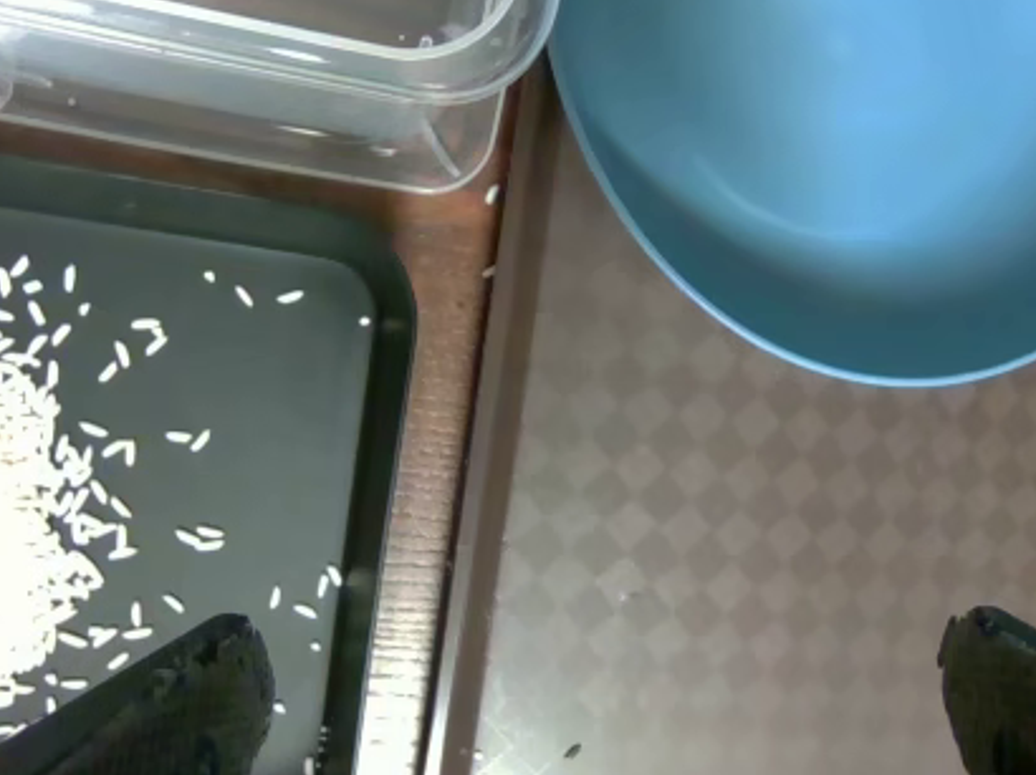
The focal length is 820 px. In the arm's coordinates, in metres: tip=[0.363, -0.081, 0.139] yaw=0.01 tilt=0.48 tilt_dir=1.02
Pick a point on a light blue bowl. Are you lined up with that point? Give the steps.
Light blue bowl: at (893, 94)
Going straight down, the gripper lands at: (459, 454)
Error right in the picture ≈ 0.136 m
Error up in the picture ≈ 0.113 m
Picture right, in the arm's axes = (cos(yaw), sin(yaw)) = (cos(0.01), sin(0.01)) = (1.000, 0.010)
Picture up, in the arm's axes = (-sin(yaw), cos(yaw)) = (-0.010, 1.000)
Move = error right × picture right + error up × picture up = 0.136 × (1.000, 0.010) + 0.113 × (-0.010, 1.000) = (0.135, 0.114) m
Target = tip + move = (0.363, -0.081) + (0.135, 0.114) = (0.498, 0.033) m
Distance to move = √(0.135² + 0.114²) = 0.177 m
Lined up (within 0.02 m)? 0.177 ≥ 0.02, so no
